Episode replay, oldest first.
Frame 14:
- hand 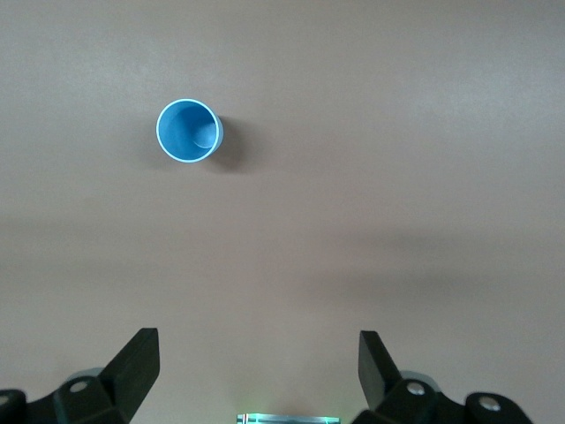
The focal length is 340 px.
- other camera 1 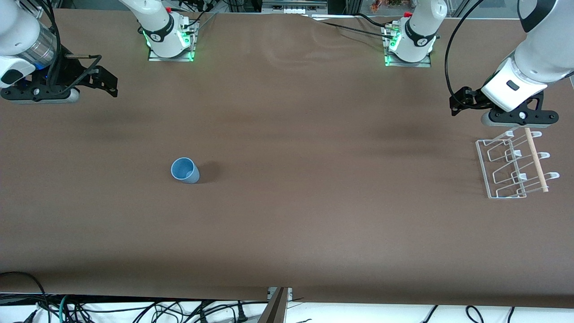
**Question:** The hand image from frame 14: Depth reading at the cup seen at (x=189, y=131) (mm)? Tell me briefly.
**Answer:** I'd estimate 512 mm.

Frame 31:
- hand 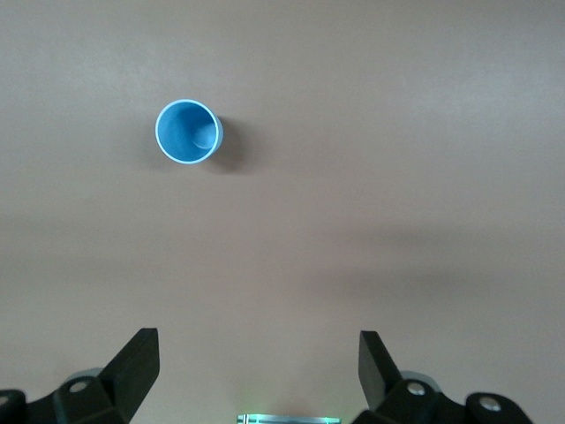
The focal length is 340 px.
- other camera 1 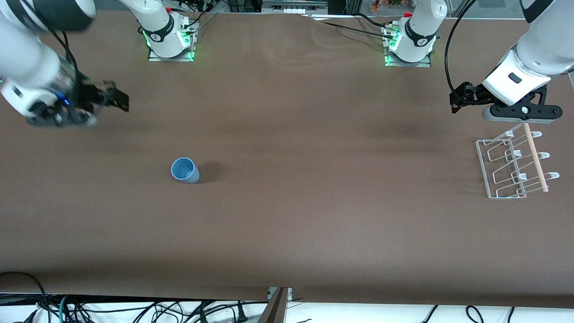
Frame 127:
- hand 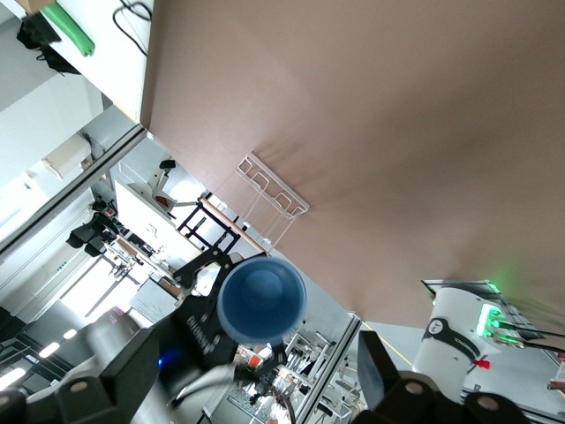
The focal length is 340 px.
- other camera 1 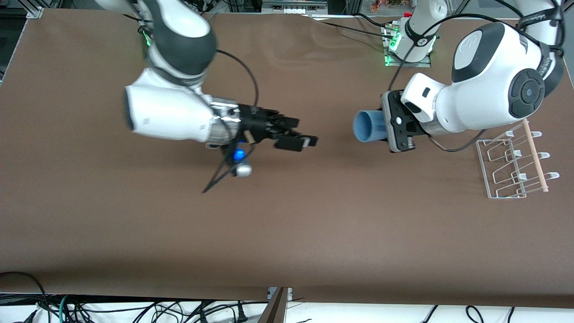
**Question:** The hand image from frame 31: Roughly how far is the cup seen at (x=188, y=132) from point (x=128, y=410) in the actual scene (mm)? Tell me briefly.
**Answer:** Straight line: 438 mm.

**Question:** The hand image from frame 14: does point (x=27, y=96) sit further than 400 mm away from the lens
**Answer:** Yes

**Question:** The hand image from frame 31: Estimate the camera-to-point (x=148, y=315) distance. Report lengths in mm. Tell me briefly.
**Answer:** Point (x=148, y=315) sits about 591 mm away.

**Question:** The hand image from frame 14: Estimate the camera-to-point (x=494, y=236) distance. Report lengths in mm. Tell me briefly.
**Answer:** About 570 mm from the camera.

